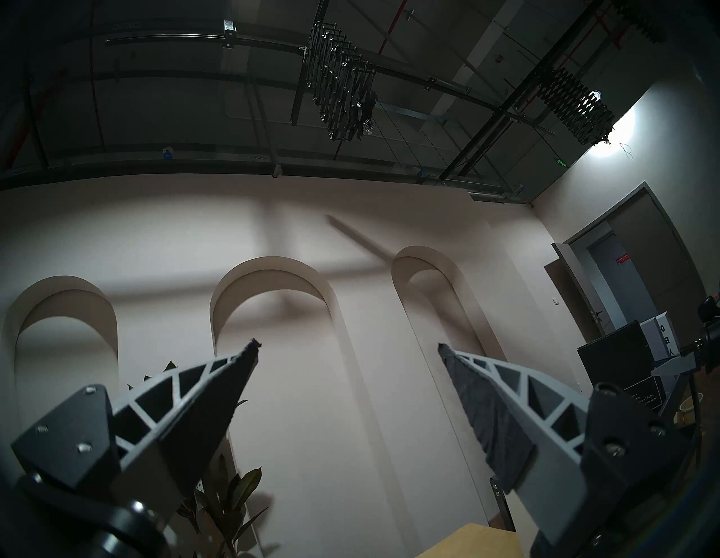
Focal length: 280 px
**Question:** Is the spot at (449, 98) more in the foreground than the spot at (180, 120)? Reply YES or NO.
**Answer:** NO

**Question:** What's the as-the-crow-flies distance from the spot at (511, 307) to the spot at (443, 319)? Report lengths in meters.
**Answer:** About 0.71 m

**Question:** How far do you reckon the spot at (297, 422) is from the spot at (138, 72)? Report lengths in meters.
**Answer:** About 3.79 m

**Question:** Compute the depth of the spot at (297, 422) in camera coordinates. Report lengths in meters.
**Answer:** About 1.56 m

**Question:** what's the real distance the spot at (459, 47) to the spot at (449, 98)
Report lengths in meters.
**Answer:** About 0.81 m

**Question:** From where the camera sits, does the spot at (511, 307) lie nearer than the spot at (459, 47)? Reply YES or NO.
**Answer:** YES

